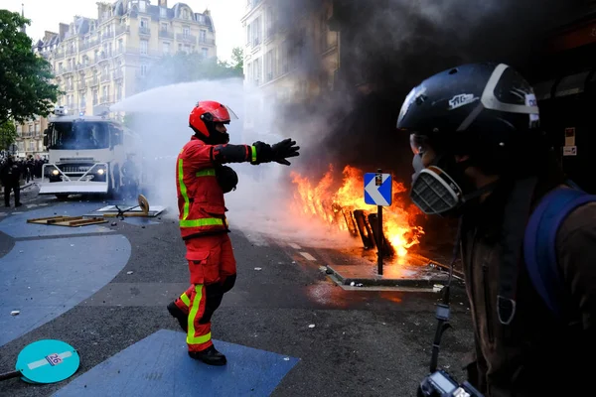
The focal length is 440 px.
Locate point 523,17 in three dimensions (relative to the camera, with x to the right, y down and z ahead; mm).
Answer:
(3873, -3107, 7480)

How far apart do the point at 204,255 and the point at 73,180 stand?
47.7 ft

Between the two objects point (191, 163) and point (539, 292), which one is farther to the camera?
point (191, 163)

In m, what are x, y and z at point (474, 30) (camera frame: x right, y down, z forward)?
(3.29, -3.15, 8.16)

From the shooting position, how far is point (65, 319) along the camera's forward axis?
171 inches

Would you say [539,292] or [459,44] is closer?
[539,292]

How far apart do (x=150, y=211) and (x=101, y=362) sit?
9.45 metres

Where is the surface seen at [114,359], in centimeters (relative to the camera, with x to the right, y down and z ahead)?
(-144, 127, 344)

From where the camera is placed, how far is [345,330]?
4109mm

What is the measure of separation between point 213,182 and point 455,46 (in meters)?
7.06

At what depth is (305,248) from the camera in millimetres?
8195

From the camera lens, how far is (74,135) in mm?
15914

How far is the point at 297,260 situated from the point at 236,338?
131 inches

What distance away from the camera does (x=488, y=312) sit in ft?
3.99

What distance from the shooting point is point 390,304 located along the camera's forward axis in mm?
4938

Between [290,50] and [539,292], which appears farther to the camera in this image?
[290,50]

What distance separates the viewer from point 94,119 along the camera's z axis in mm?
16281

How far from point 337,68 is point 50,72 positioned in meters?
16.5

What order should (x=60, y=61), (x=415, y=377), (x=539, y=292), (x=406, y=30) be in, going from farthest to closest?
(x=60, y=61), (x=406, y=30), (x=415, y=377), (x=539, y=292)

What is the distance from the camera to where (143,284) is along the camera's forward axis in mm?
5613

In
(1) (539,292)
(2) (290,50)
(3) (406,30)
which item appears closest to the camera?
(1) (539,292)

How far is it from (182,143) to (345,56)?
18.8 meters

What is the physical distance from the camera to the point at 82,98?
66.4 meters
